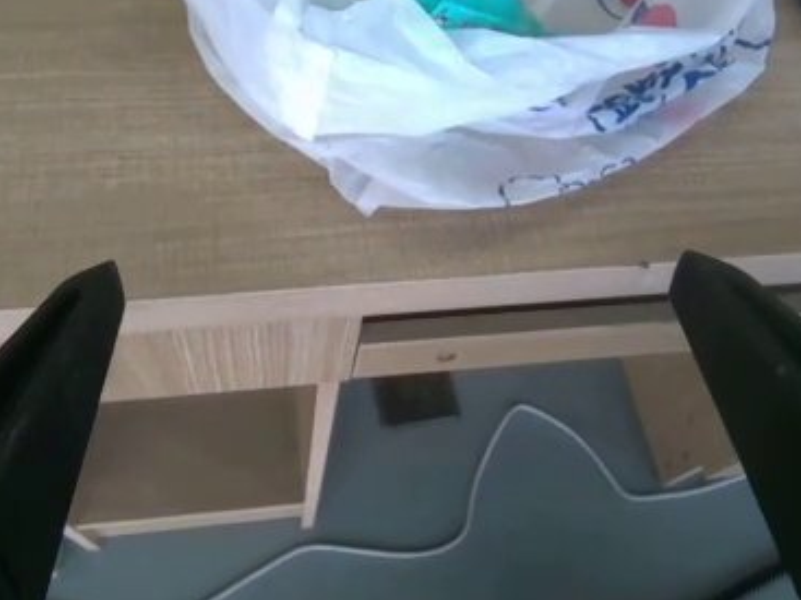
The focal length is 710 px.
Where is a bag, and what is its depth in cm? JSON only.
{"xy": [446, 116], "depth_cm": 28.0}
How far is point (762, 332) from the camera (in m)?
0.103
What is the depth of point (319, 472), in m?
0.692
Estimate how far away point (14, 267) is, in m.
0.285
